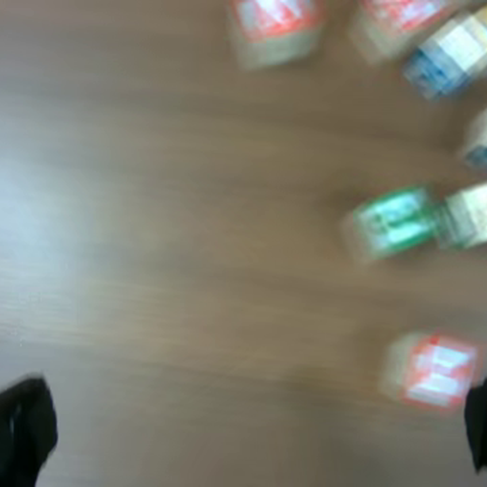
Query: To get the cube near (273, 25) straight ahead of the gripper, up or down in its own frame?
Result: Up.
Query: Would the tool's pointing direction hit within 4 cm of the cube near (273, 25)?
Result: No.
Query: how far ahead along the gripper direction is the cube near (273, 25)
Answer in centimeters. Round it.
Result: 22 cm.
